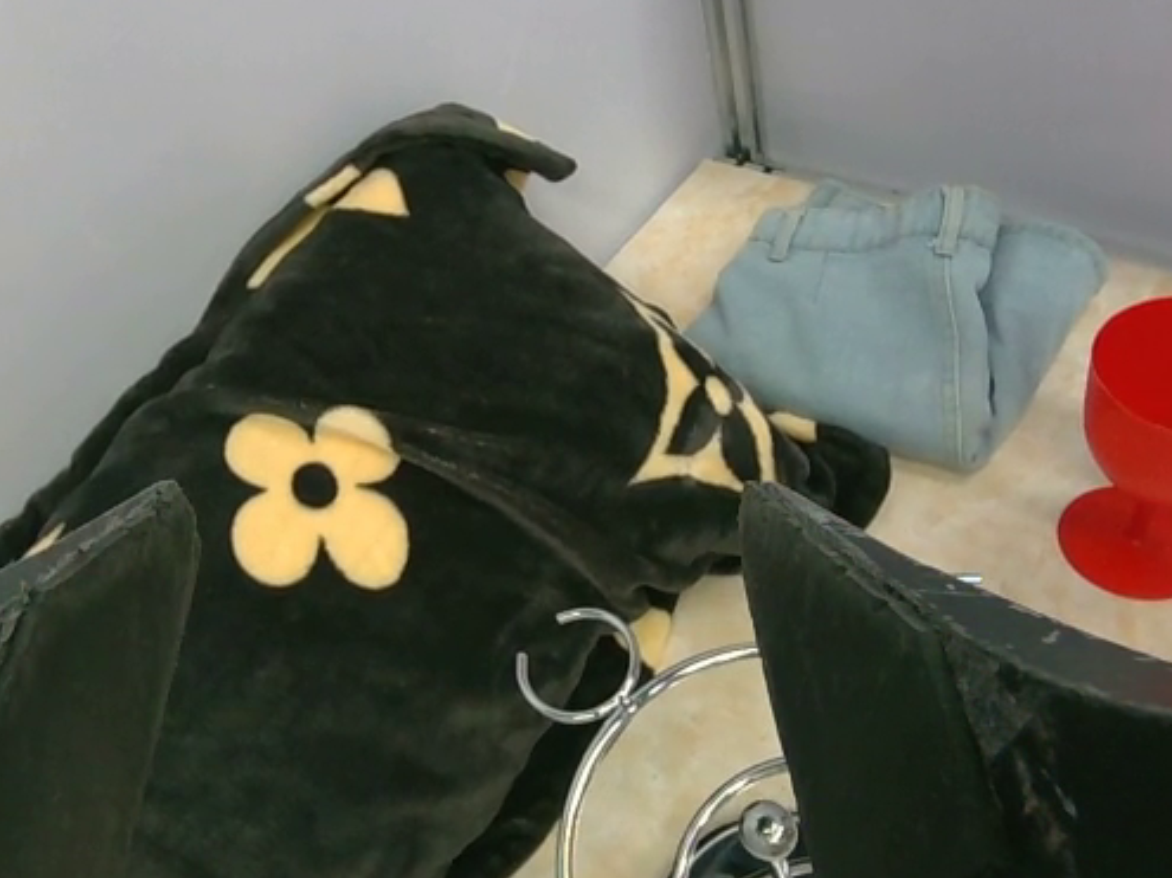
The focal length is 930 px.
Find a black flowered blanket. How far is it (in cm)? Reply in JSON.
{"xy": [432, 434], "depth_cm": 46.2}
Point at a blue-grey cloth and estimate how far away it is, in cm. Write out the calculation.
Position in the image: (910, 320)
Edge pixels: (760, 222), (1035, 385)
Apparent size = sqrt((1035 - 760)**2 + (385 - 222)**2) = 320 px
Real size ~ 23.6 cm
Distance = focal length * real size / apparent size = 930 * 23.6 / 320 = 68.6 cm
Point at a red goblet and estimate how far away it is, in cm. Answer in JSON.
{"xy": [1130, 538], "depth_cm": 52.9}
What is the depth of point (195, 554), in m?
0.151
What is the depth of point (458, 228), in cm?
53.6
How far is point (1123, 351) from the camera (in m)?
0.436
